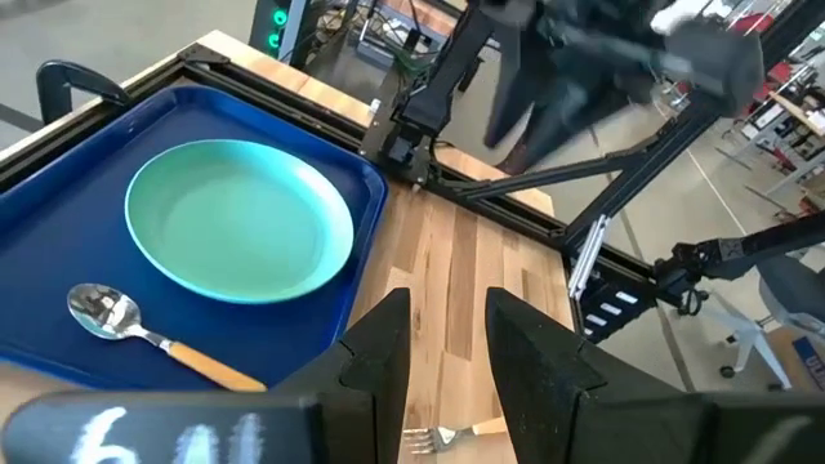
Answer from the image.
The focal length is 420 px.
Along where the gripper points, the separation between its tips and the fork is 24.8 centimeters.
Along where the gripper points, the separation between its tips and the spoon is 23.1 centimeters.
Measured left/right from the fingertips, the spoon sits 29.2 centimeters left.
